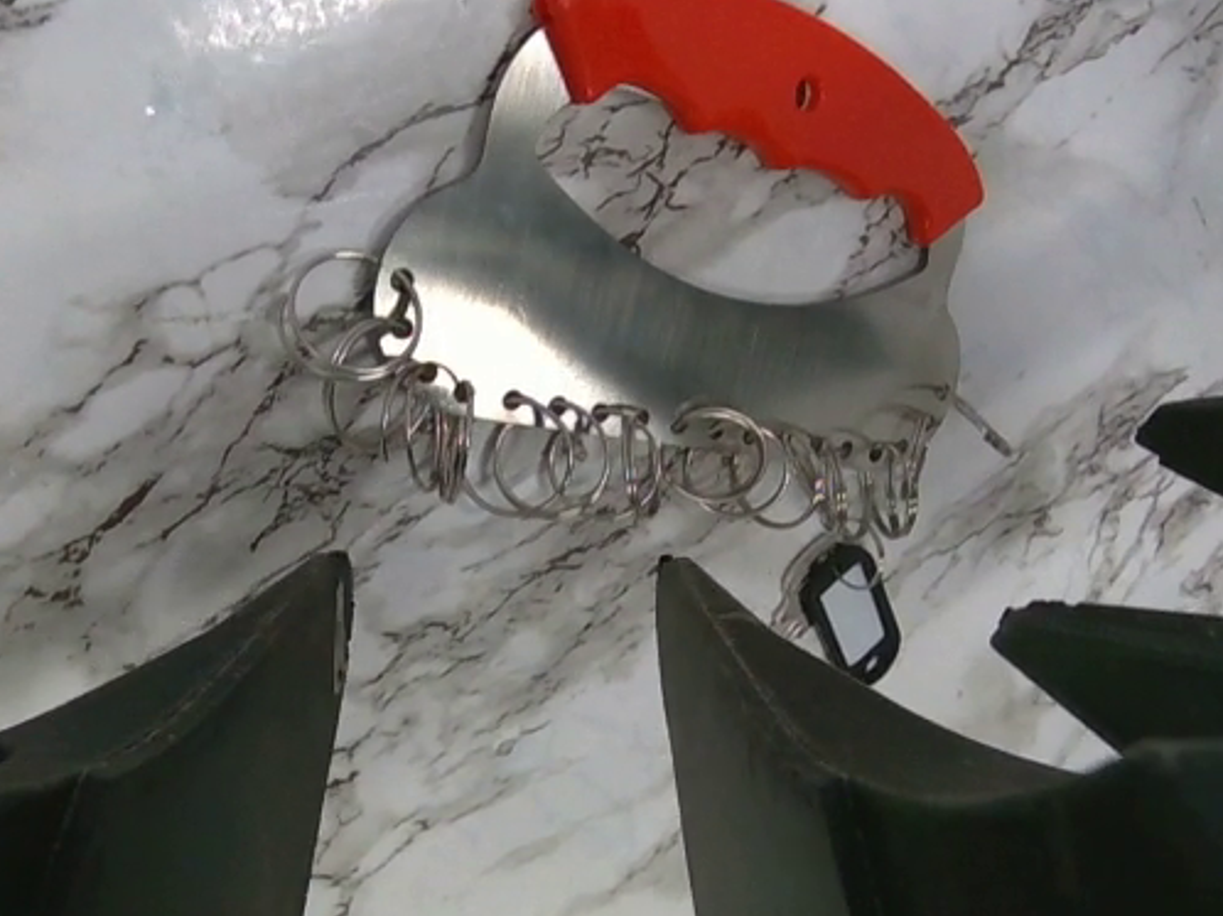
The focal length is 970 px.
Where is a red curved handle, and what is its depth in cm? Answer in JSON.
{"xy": [745, 65], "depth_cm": 18.3}
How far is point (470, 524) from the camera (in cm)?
19.3
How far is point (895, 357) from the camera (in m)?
0.228
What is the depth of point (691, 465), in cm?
21.4
